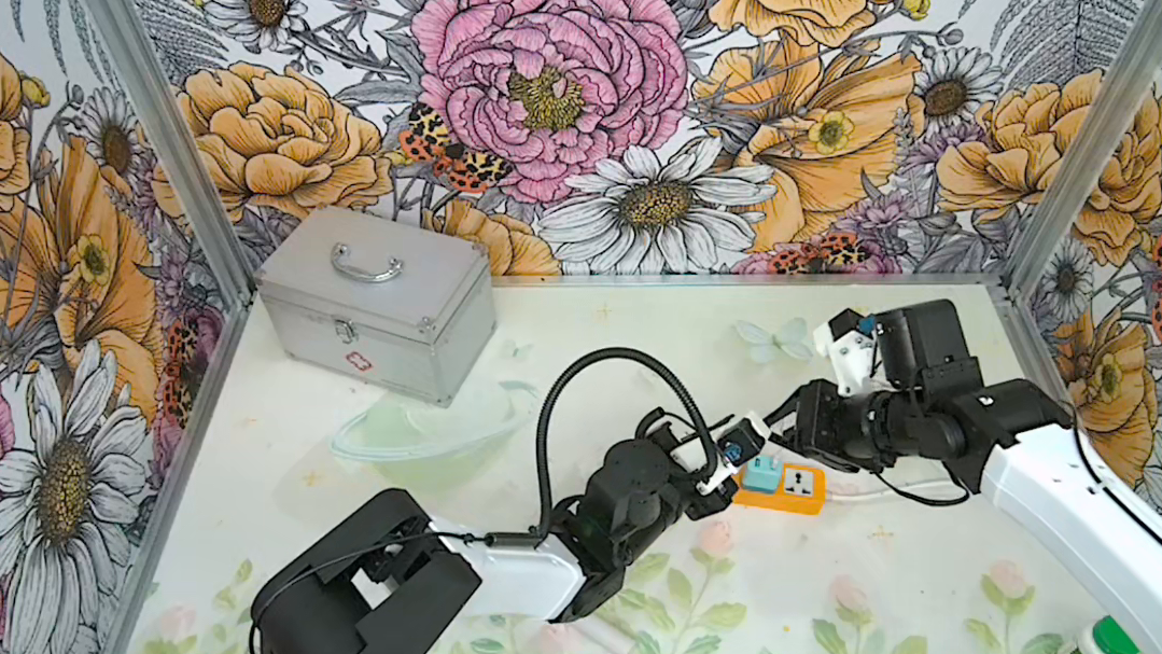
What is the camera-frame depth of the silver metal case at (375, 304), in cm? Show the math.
Physical size ≈ 20.6 cm
Edge pixels: (362, 381), (388, 227)
Size in pixels = sqrt((388 - 362)^2 + (381 - 227)^2) = 156 px
Focal length ≈ 820 px
Depth = focal length * physical size / size in pixels = 820 * 20.6 / 156 = 108.3 cm
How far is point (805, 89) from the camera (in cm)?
103.4
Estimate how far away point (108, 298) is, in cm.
94.4
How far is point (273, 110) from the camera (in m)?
1.053
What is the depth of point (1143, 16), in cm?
95.3
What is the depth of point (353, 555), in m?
0.510
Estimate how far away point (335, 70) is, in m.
1.007
